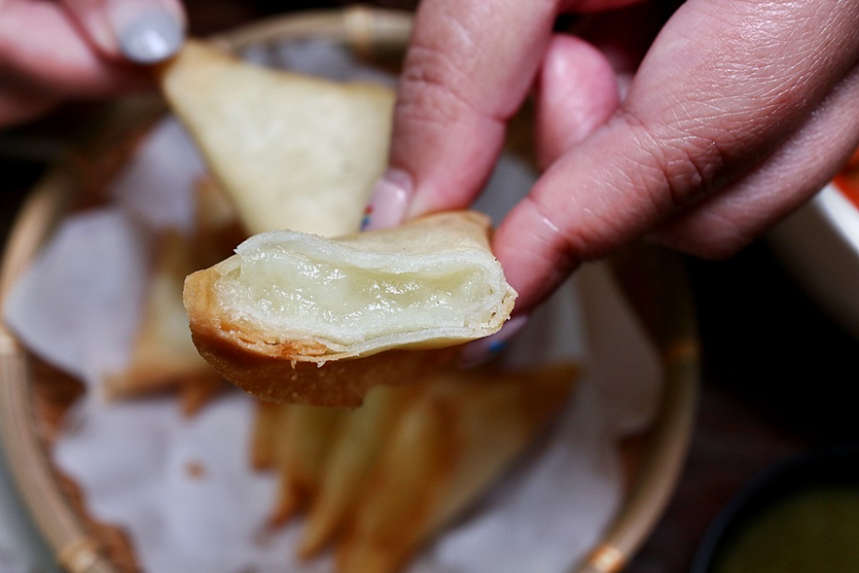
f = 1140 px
> Estimate the camera's range to the bitten fried pastry. Round it. Answer in a sentence.
Seen from the camera, the bitten fried pastry lies at a depth of 0.18 m.
> Is the melted cheese filling out past 0.4 m from the camera? Answer yes or no.
No
> From this vantage point, how far off is the spot at (671, 56)? Round it. Answer in a sentence.
The z-distance from the camera to the spot at (671, 56) is 0.20 m.
> Does the spot at (748, 32) lie farther from the camera than the spot at (581, 122)? Answer yes or no.
No
> How much is the distance from the spot at (671, 56) to the melted cheese filling at (355, 296)? Round it. Answer in a sentence.
The Euclidean distance from the spot at (671, 56) to the melted cheese filling at (355, 296) measures 0.07 m.
> what depth is the spot at (588, 200) at
Round it. Answer in a sentence.
From the viewpoint of this photo, the spot at (588, 200) is 0.21 m away.
